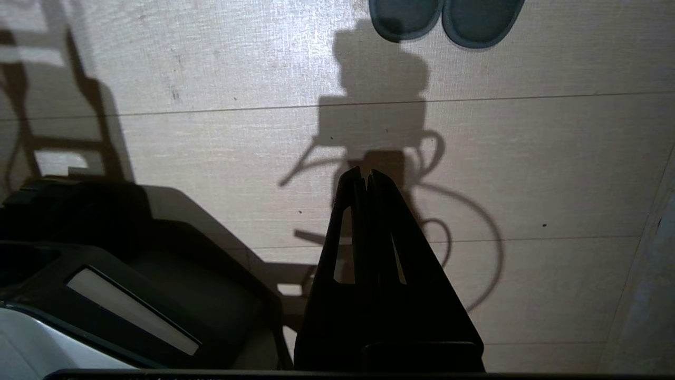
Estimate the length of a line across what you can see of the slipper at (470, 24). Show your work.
Physical span ≈ 7.3 cm
Opposite edges: (443, 24), (512, 24)
Apparent span = 512 − 443 = 69 px
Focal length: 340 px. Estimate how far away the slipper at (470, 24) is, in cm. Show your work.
Distance = focal length × physical span / apparent span = 340 × 7.3 / 69 = 36.0 cm
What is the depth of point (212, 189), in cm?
45.7
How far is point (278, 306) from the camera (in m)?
0.54
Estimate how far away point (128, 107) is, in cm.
41.4
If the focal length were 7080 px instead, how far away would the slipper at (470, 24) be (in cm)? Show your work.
Distance = focal length × physical span / apparent span = 7080 × 7.3 / 69 = 749.0 cm
